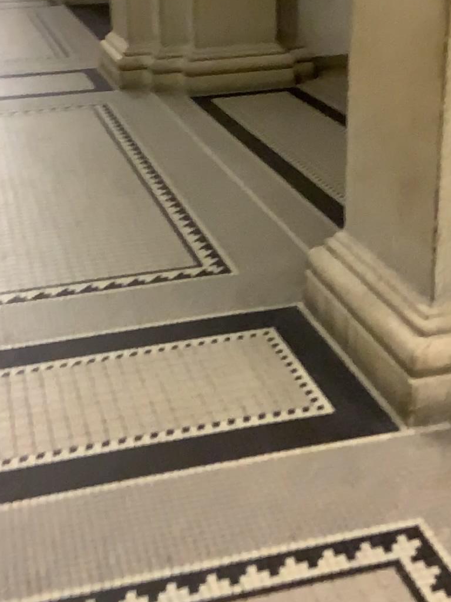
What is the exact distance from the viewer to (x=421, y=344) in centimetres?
229

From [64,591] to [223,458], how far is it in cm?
53

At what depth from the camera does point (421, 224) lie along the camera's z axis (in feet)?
7.72

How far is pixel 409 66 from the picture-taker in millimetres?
2235

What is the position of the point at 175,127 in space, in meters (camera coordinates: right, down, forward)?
(-0.26, -0.91, 4.85)

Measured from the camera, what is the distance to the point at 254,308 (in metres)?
2.98

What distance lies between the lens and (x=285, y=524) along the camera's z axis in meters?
2.04

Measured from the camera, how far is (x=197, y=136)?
4697mm

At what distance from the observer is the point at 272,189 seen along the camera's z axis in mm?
3957

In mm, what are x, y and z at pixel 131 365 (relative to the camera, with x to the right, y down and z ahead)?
(-269, 182, 2678)

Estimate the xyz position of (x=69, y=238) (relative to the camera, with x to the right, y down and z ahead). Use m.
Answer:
(-0.60, -0.24, 3.55)

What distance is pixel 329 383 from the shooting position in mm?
2556

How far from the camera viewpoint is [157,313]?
117 inches
